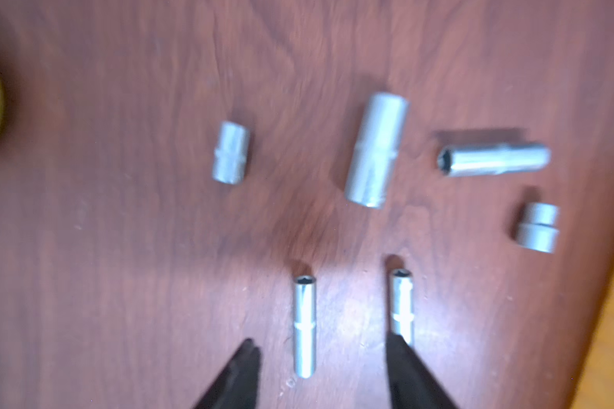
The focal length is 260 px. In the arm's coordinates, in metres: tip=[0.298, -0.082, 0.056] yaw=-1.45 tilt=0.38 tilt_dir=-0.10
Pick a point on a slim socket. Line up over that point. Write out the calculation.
Slim socket: at (305, 325)
Where the gripper would land: (319, 292)
Gap right in the picture ≈ -0.008 m
Gap up in the picture ≈ -0.014 m
Picture right, in the arm's axes = (cos(yaw), sin(yaw)) = (cos(-1.45), sin(-1.45)) = (0.121, -0.993)
Picture up, in the arm's axes = (-sin(yaw), cos(yaw)) = (0.993, 0.121)
Move = gap right × picture right + gap up × picture up = -0.008 × (0.121, -0.993) + (-0.014) × (0.993, 0.121) = (-0.015, 0.006) m
Target = tip + move = (0.298, -0.082) + (-0.015, 0.006) = (0.283, -0.076) m
Distance to move = √((-0.015)² + 0.006²) = 0.016 m
Lined up before moving (within 0.02 m)? 0.016 < 0.02, so yes
